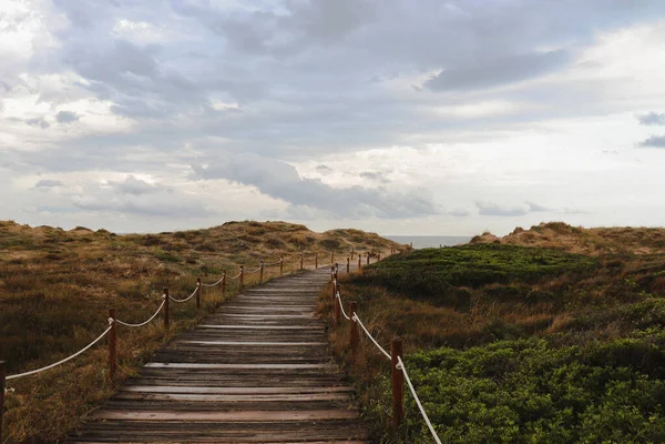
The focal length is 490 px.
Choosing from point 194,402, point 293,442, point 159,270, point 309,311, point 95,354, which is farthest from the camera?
point 159,270

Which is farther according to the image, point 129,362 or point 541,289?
point 541,289

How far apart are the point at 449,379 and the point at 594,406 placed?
210 cm

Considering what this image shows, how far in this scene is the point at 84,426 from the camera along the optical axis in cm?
640

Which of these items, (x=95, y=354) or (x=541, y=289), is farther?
(x=541, y=289)

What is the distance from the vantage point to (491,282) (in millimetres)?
19406

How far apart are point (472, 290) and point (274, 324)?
331 inches

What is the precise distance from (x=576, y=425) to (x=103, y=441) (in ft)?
18.6

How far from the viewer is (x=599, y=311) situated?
12.4m

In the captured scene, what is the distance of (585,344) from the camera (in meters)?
8.11

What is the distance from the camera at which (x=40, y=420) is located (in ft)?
20.8

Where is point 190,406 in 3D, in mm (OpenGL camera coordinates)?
(-2094, -2713, -7188)

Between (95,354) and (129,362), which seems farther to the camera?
(95,354)

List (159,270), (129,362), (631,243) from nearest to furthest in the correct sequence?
(129,362), (159,270), (631,243)

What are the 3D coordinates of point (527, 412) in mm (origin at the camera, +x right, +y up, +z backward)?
(2458, -2402, -6180)

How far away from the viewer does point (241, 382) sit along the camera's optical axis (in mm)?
8422

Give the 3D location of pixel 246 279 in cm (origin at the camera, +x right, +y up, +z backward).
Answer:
(-391, -260, -2223)

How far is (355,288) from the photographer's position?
1836cm

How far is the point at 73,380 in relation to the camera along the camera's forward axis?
8.55 meters

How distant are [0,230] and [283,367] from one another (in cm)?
4385

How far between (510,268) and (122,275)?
666 inches

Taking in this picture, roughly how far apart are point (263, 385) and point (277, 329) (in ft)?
15.1

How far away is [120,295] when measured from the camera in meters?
17.8
